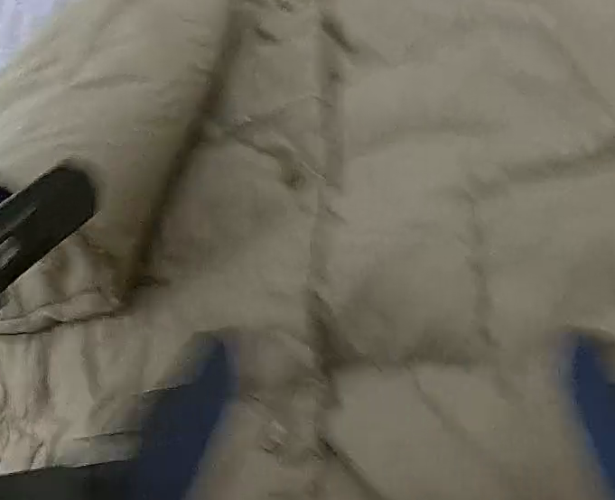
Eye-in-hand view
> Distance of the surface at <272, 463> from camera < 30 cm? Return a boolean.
true
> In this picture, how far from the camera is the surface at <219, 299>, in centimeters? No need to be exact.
22 cm
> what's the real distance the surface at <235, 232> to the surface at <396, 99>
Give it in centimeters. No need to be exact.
8 cm
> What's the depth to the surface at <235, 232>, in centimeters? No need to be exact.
21 cm
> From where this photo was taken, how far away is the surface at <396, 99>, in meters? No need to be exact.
0.19 m
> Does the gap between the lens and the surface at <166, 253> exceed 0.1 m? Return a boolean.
true
